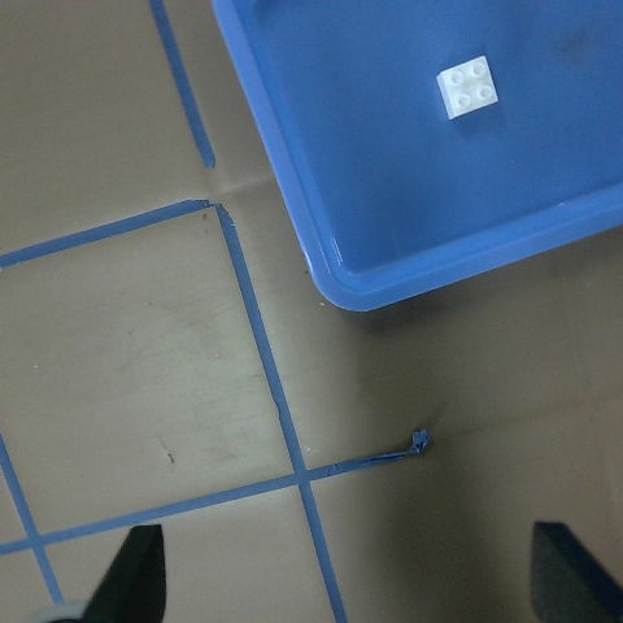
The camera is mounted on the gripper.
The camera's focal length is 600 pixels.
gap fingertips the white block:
35.3 centimeters
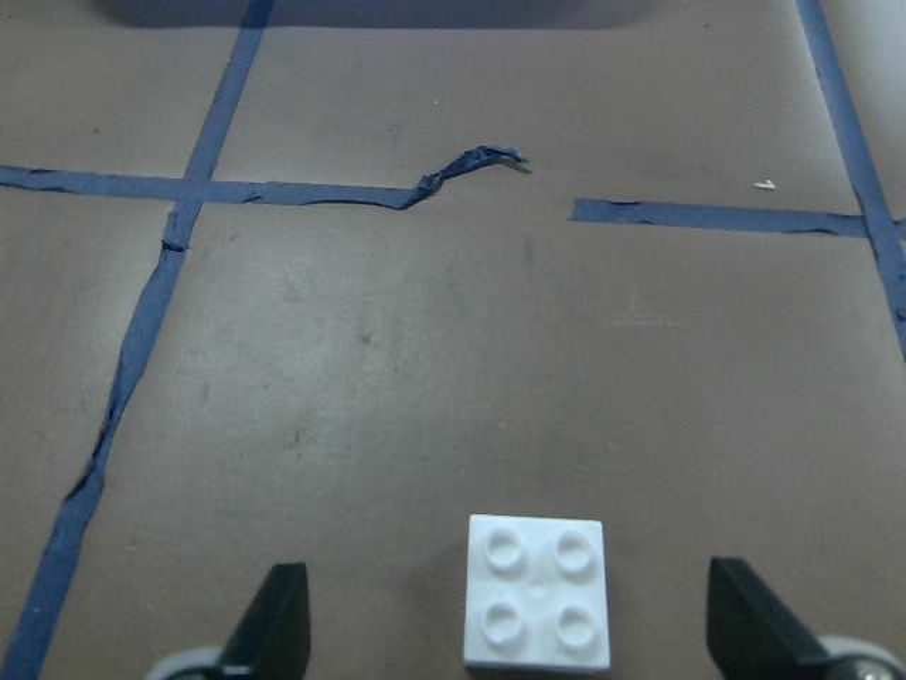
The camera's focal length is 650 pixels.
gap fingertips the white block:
1.3 centimeters
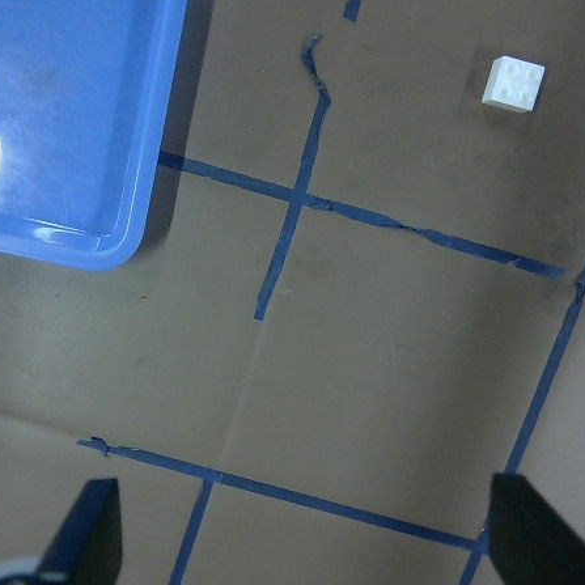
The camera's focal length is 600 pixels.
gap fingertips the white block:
37.5 centimeters
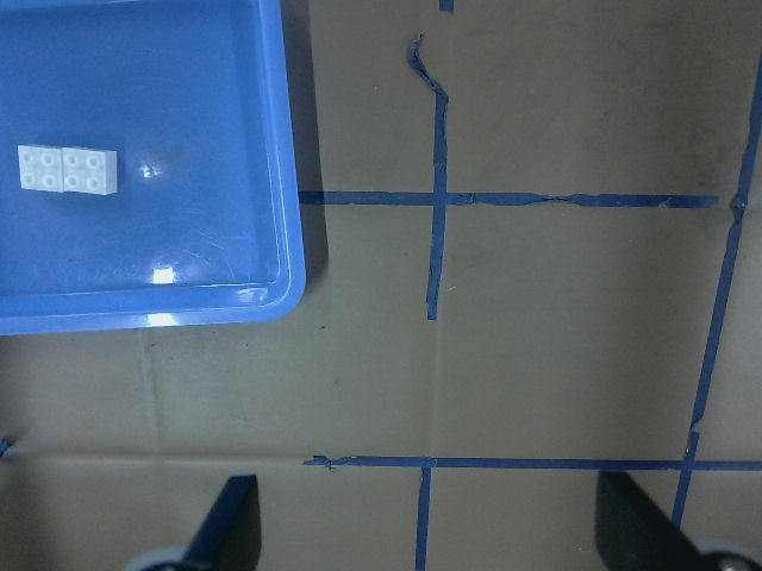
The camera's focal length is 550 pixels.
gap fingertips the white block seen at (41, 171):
39.7 centimeters
